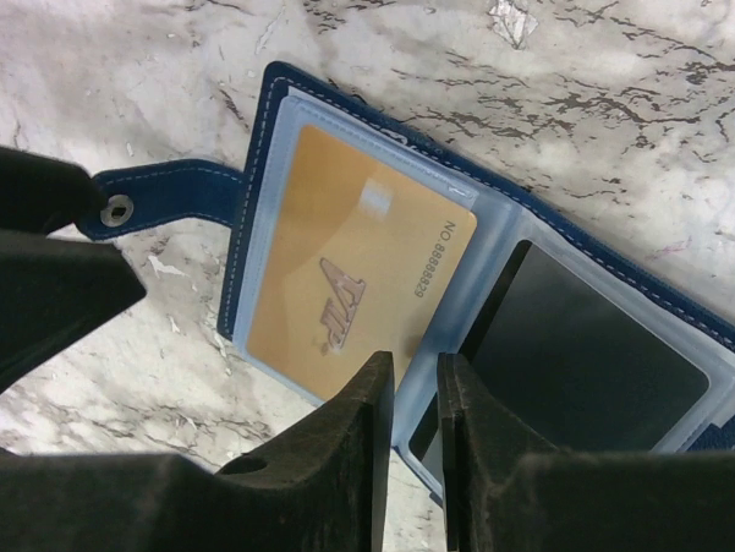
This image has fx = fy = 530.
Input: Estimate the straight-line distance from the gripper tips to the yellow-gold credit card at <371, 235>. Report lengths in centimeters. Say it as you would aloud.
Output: Four centimetres.
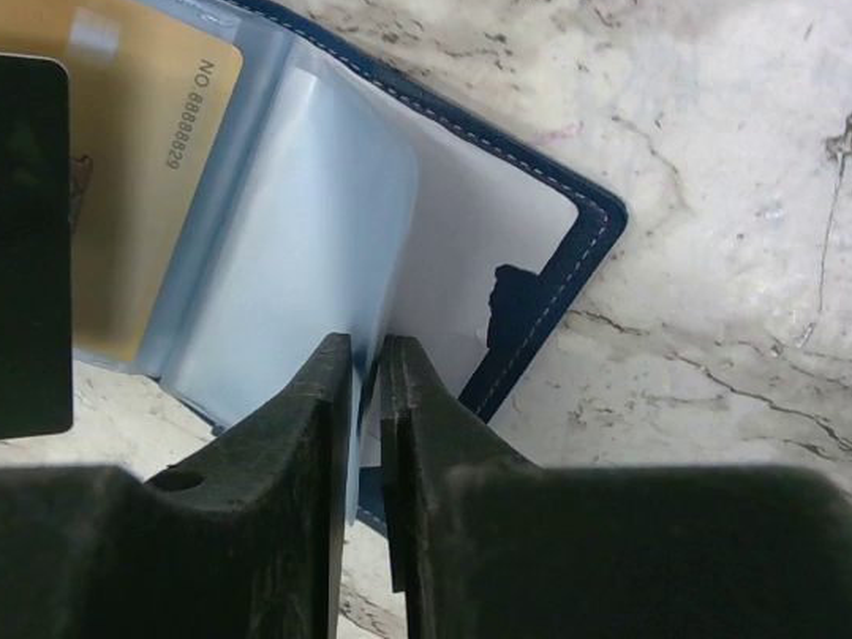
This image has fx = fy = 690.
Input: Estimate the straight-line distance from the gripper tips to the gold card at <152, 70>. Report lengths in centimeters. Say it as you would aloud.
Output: Seven centimetres.
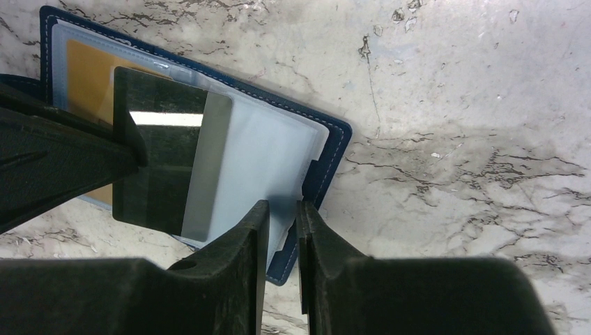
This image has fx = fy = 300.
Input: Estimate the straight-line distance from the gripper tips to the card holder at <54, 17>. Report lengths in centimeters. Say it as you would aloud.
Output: Fourteen centimetres.
